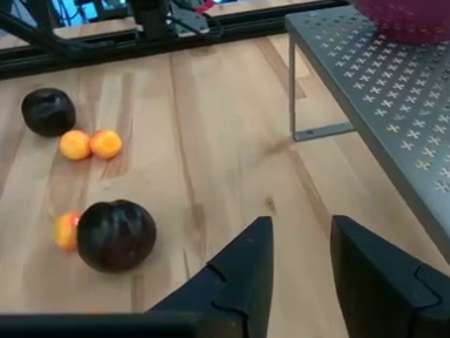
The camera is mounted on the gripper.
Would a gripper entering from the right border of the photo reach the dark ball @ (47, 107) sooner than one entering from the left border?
No.

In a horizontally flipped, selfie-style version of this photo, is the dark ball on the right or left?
Right.

